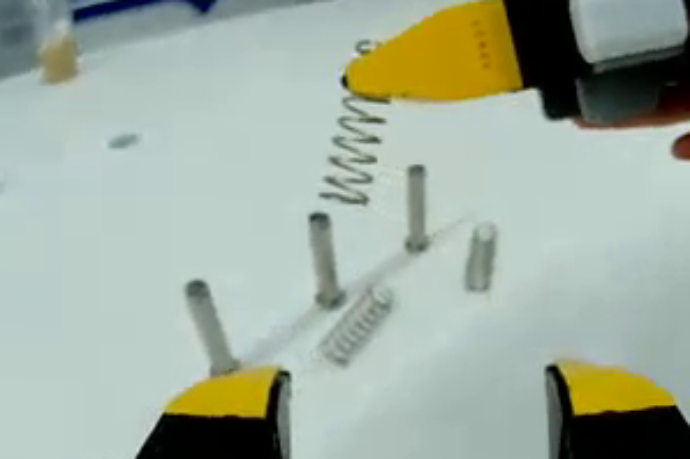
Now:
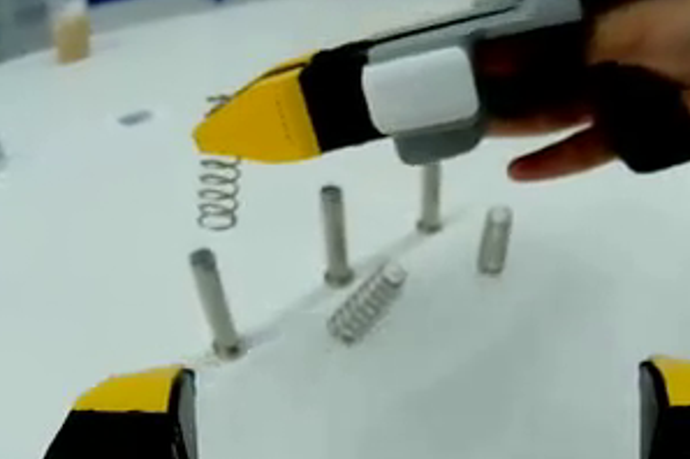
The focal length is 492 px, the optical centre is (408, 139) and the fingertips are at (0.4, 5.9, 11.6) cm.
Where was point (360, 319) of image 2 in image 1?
[352, 340]
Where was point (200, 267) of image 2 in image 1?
[194, 297]
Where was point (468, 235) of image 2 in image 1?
[455, 253]
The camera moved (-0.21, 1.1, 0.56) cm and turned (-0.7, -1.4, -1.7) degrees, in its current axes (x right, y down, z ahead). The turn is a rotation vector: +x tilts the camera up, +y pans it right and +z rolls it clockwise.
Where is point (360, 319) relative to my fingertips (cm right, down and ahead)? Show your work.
Match in image 1: (352, 340)
Lens distortion: too large to triangulate
Depth by eye ~ 23.0 cm
Right of the camera ~ -2.4 cm
Down from the camera ~ 8.8 cm
From the fingertips = (right, down, depth) - fingertips = (-2.4, 8.8, 23.0) - (0.4, 5.9, 11.6) = (-2.8, 2.9, 11.4) cm
Would the fingertips close on that exact spot? no
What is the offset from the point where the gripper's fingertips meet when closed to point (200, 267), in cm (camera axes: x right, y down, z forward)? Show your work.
Match in image 1: (194, 297)
Lens distortion: too large to triangulate
Depth by eye ~ 18.5 cm
Right of the camera ~ -8.6 cm
Down from the camera ~ 5.3 cm
From the fingertips = (right, down, depth) - fingertips = (-8.6, 5.3, 18.5) - (0.4, 5.9, 11.6) = (-9.0, -0.6, 6.9) cm
Would the fingertips close on that exact spot? no
